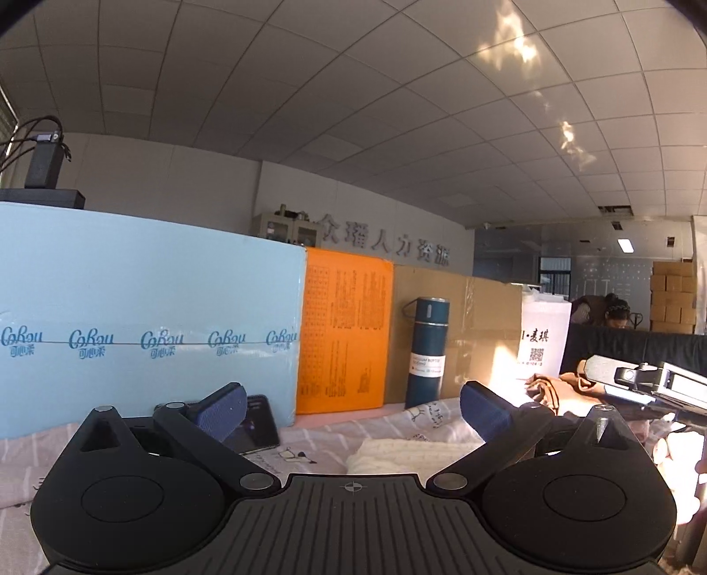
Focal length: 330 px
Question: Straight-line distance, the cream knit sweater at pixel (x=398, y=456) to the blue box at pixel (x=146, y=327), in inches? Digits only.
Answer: 12.4

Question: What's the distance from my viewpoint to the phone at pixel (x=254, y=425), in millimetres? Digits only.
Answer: 396

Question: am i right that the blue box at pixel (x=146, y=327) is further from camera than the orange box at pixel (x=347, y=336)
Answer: No

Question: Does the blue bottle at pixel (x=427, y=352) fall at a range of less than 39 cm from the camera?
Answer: No

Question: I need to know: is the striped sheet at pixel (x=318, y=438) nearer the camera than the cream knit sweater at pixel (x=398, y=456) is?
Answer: No

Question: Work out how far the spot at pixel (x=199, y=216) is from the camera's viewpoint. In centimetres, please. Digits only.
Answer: 353.5

